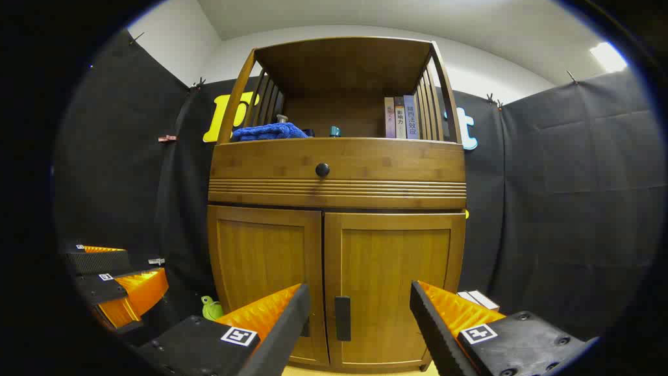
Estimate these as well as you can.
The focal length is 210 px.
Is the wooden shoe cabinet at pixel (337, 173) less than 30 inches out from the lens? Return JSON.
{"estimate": true}
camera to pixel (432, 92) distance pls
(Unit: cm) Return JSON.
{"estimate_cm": 56.8}
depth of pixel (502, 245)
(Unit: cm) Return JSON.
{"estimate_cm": 78.4}
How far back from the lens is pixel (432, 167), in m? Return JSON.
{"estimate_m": 0.362}
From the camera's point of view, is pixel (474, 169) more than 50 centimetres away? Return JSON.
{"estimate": true}
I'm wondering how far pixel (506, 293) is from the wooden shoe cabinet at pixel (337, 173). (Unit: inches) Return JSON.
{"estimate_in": 42.2}
